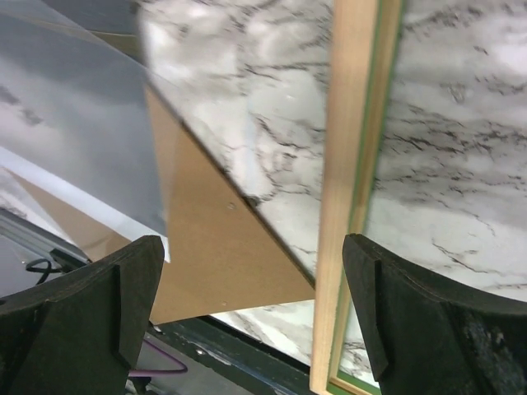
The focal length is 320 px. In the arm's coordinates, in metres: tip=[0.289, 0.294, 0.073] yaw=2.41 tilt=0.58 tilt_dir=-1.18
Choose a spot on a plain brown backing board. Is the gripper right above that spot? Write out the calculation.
Plain brown backing board: pixel (229, 265)
Where the gripper would land: (302, 185)
Error right in the image ~ -0.060 m
Error up in the image ~ -0.097 m
Image right, in the arm's axes = (cos(yaw), sin(yaw)) = (cos(2.41), sin(2.41)) = (-0.744, 0.668)
Image up, in the arm's axes = (-sin(yaw), cos(yaw)) = (-0.668, -0.744)
Move = error right * image right + error up * image up = -0.060 * (-0.744, 0.668) + (-0.097) * (-0.668, -0.744) = (0.109, 0.032) m
New position = tip + move = (0.289, 0.294) + (0.109, 0.032) = (0.398, 0.326) m
Distance to move = sqrt(0.109**2 + 0.032**2) = 0.114 m
Lined up (within 0.02 m)? 0.114 >= 0.02, so no
